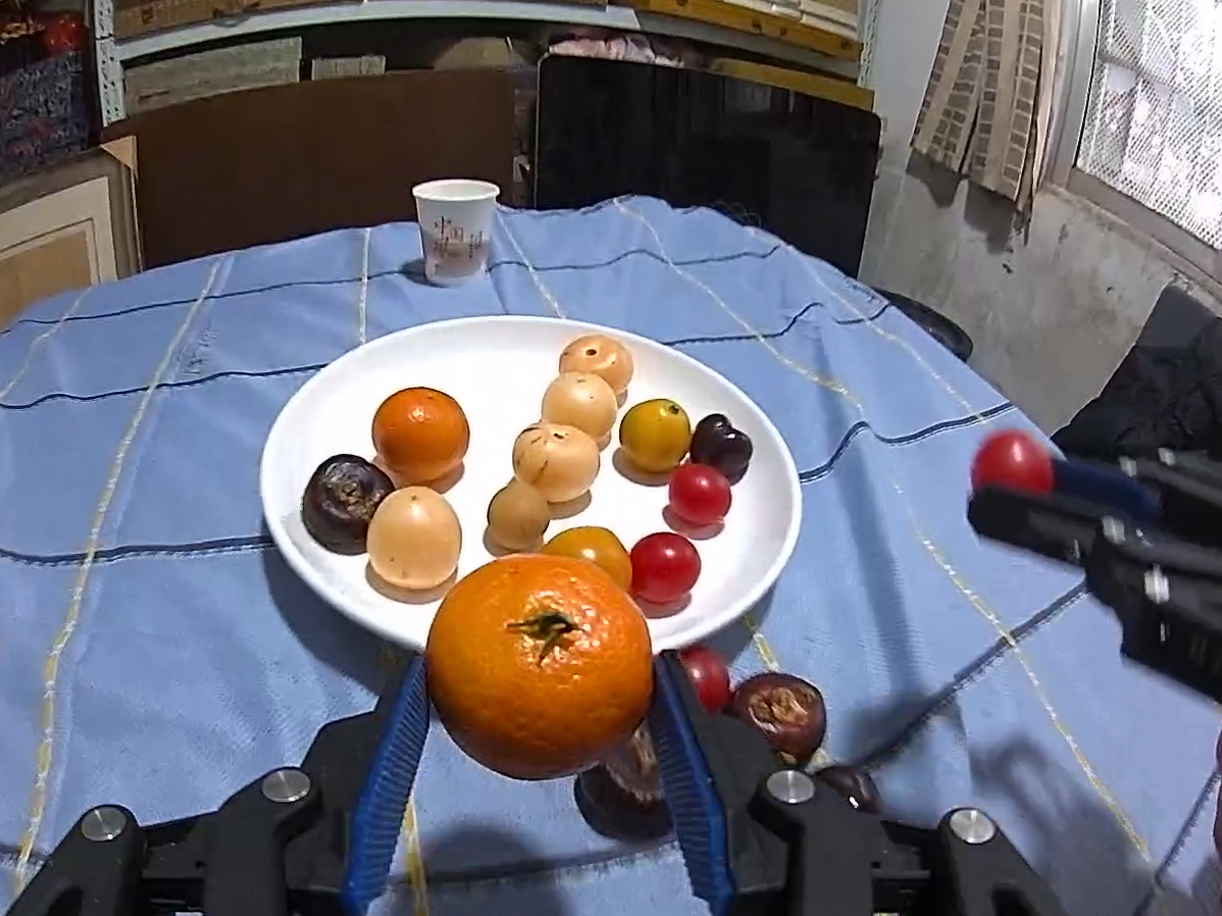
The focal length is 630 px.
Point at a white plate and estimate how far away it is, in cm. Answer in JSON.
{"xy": [320, 422], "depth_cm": 31.1}
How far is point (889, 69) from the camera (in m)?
1.236
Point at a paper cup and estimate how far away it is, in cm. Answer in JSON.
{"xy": [455, 232], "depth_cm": 47.7}
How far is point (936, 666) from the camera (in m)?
0.235
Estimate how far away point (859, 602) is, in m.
0.276
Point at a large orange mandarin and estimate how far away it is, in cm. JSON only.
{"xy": [542, 666], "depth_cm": 10.3}
